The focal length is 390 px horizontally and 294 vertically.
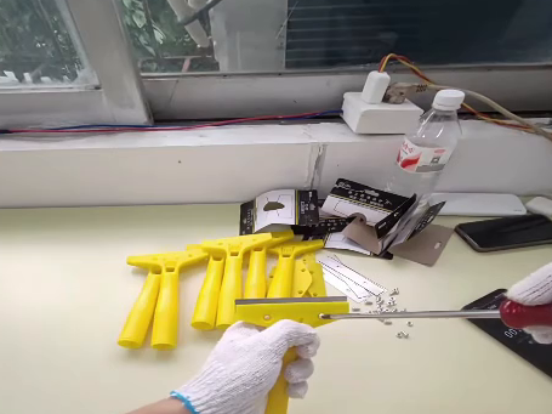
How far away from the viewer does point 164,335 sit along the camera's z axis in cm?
40.5

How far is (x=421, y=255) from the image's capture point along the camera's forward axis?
557mm

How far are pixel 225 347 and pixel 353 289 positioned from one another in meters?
0.256

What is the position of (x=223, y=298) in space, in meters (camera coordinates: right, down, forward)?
(-0.064, 0.146, 0.445)

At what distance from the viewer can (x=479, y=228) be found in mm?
742

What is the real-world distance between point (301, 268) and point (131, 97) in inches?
15.74

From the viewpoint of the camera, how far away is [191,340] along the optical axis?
41.5 cm

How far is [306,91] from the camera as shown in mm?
656

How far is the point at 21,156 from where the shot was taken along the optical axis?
0.567m

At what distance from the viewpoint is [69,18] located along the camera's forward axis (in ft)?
1.800

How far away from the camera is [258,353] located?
25.7 centimetres

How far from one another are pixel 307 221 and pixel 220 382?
0.360 metres

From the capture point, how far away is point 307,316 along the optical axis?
1.023 feet

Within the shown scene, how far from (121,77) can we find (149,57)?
0.669 meters

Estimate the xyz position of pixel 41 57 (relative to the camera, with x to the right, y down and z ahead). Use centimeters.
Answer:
(-31.4, -25.7, 57.1)

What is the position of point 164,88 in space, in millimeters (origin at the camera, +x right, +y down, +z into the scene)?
(-168, -224, 633)
